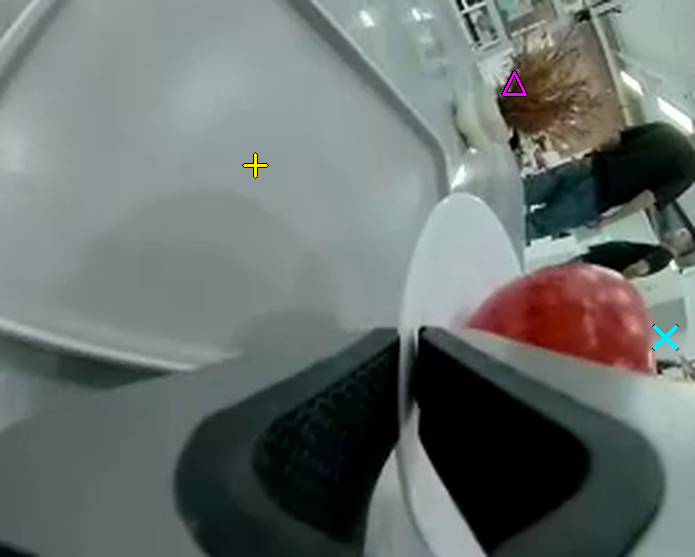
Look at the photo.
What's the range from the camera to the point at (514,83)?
51.5 cm
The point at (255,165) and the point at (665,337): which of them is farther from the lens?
The point at (665,337)
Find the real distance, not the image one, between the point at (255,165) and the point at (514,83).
48.8 cm
